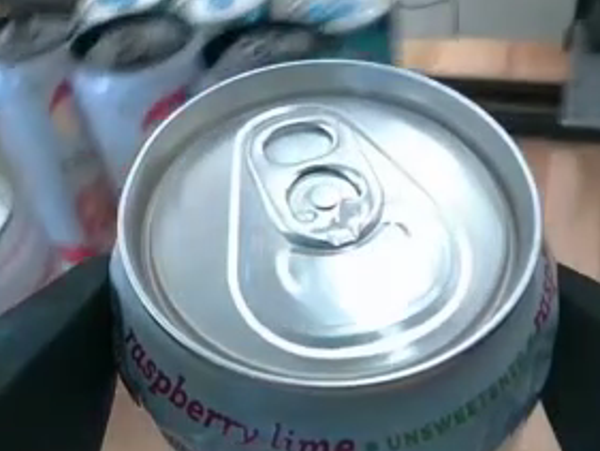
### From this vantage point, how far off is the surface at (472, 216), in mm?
91

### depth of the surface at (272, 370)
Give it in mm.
81

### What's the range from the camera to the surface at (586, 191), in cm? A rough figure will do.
60

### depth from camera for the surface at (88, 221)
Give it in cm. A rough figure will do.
32

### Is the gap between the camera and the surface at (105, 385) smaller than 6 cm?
No.

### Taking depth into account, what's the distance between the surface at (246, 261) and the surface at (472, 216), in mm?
30

